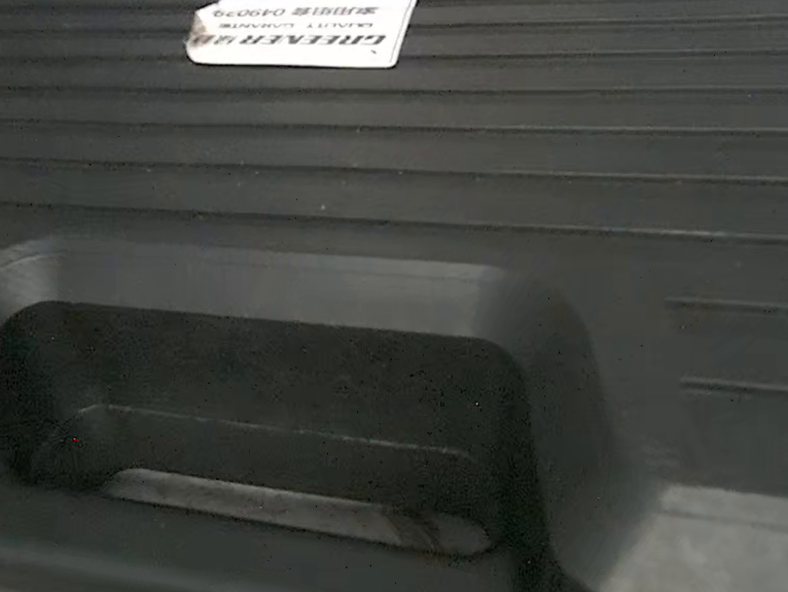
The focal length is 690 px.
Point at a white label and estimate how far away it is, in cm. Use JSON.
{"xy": [320, 31], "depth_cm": 19.6}
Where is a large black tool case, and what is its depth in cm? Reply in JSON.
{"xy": [752, 288], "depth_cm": 11.3}
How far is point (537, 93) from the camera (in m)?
0.16
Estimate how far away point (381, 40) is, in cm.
18.7
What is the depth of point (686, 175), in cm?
13.3
